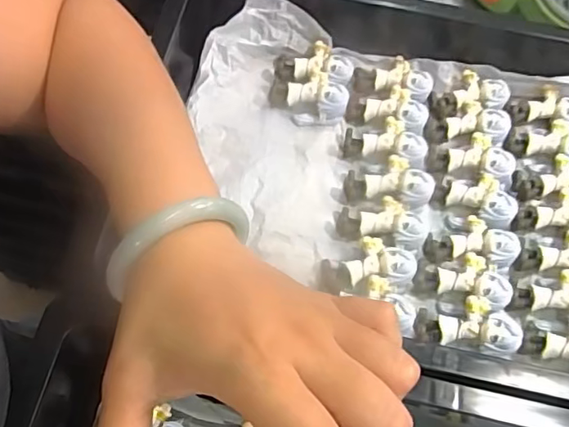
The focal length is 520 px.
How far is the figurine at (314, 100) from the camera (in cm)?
43.2
